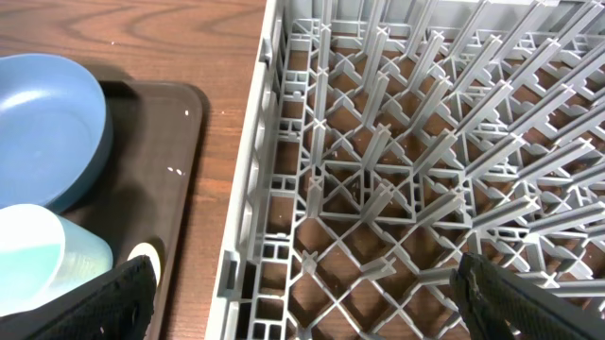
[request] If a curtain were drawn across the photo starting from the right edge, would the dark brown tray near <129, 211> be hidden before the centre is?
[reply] no
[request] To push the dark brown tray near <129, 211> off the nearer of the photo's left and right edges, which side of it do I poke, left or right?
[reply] right
